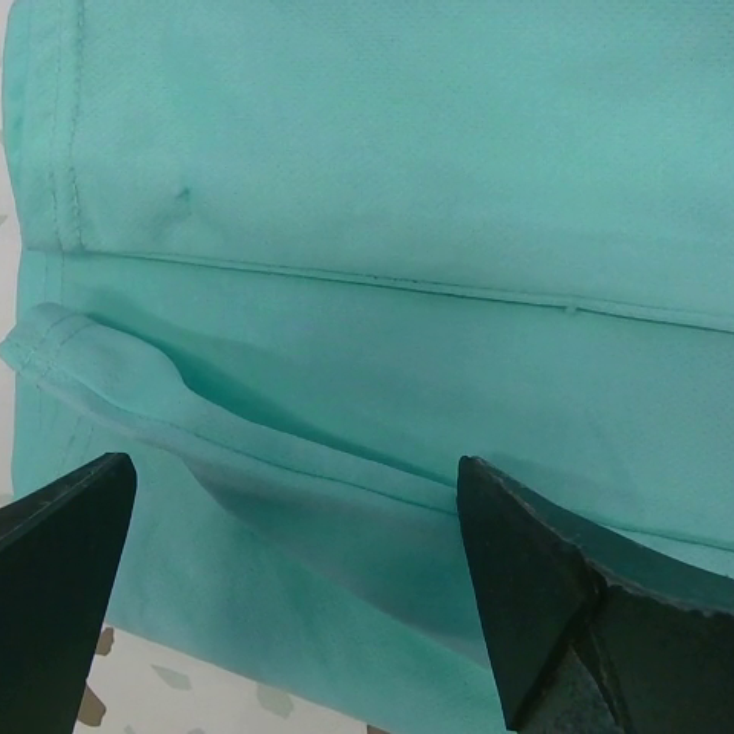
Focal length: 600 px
Prompt: Which way to the shirt at <407, 306> from the tool tip, left or right?
a. right
b. left
Response: a. right

Prompt: Compute the depth of the shirt at <407, 306> in camera coordinates.
a. 0.166 meters
b. 0.300 meters
c. 0.092 meters
Response: a. 0.166 meters

